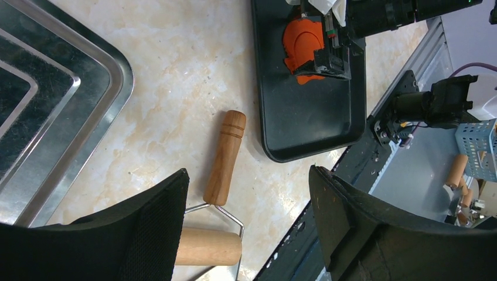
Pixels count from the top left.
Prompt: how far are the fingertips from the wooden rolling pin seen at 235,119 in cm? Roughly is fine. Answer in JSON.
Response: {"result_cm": 17}

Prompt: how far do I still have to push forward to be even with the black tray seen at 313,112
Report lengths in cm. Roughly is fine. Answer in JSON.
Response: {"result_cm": 23}

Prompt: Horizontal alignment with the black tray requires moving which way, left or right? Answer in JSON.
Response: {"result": "right"}

